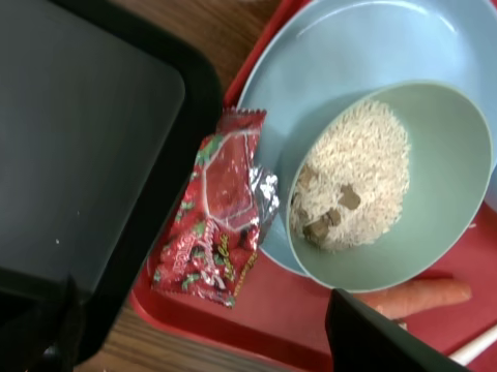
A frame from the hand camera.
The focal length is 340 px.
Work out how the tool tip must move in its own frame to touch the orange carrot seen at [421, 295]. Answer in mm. right by 162 mm, down by 108 mm and forward by 116 mm
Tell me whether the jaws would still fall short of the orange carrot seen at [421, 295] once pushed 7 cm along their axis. yes
